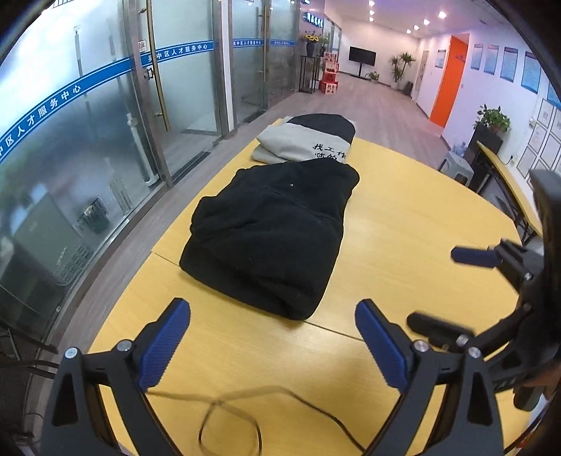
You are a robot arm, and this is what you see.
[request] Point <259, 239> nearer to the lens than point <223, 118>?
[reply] yep
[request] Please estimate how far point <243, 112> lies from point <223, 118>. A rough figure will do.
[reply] ~58 centimeters
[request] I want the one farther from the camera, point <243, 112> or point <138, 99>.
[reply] point <243, 112>
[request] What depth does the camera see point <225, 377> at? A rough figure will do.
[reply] ~30 centimeters
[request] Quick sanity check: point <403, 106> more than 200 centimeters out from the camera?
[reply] yep
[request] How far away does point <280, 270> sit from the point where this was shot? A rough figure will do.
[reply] ~33 centimeters
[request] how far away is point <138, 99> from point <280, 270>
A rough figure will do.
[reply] ~166 centimeters
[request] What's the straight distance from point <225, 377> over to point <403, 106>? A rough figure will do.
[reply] ~588 centimeters
